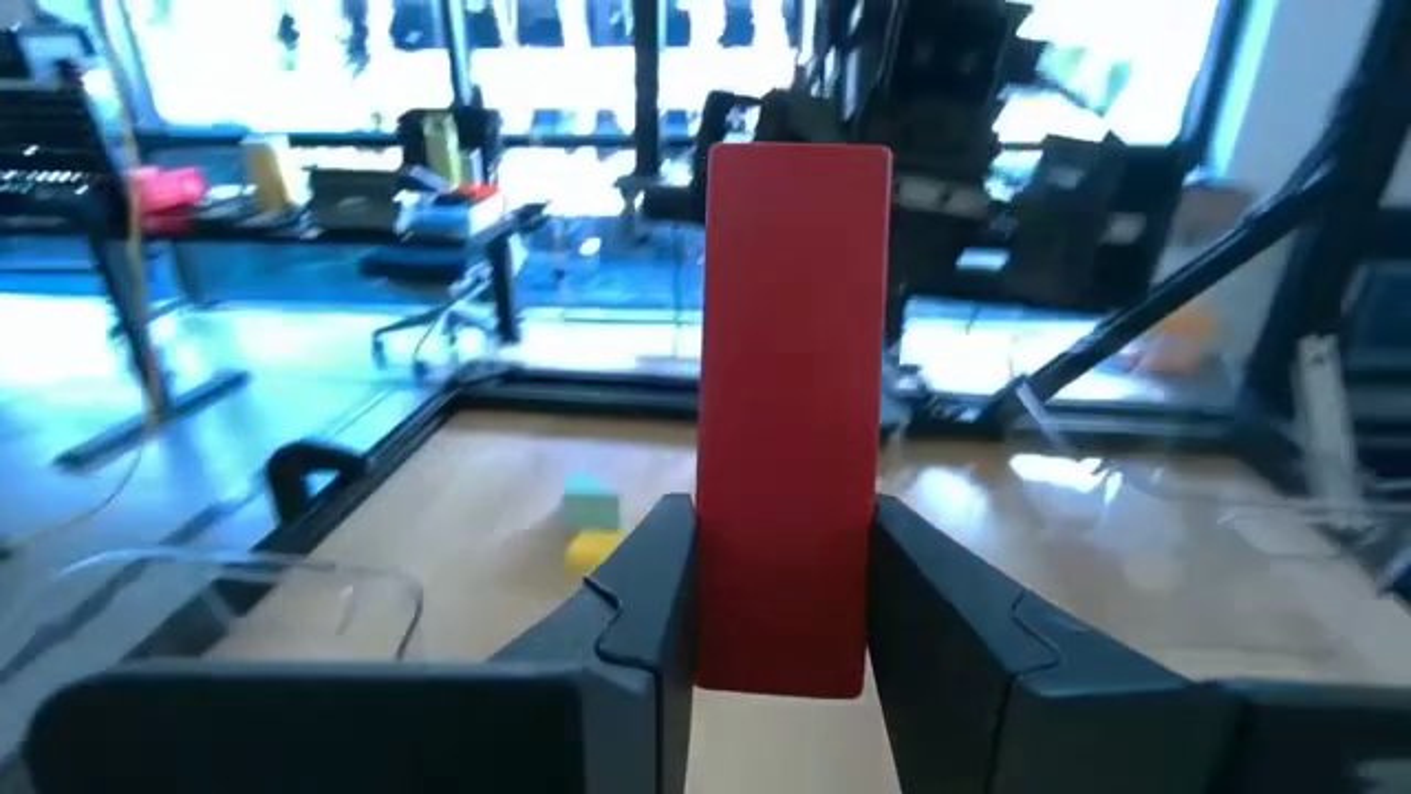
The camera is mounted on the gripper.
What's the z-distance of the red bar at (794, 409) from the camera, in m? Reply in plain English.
The red bar at (794, 409) appears at a camera distance of 0.094 m.
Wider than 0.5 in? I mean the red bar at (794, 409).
yep
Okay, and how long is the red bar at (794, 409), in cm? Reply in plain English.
The maximum extent of the red bar at (794, 409) is roughly 7.2 cm.
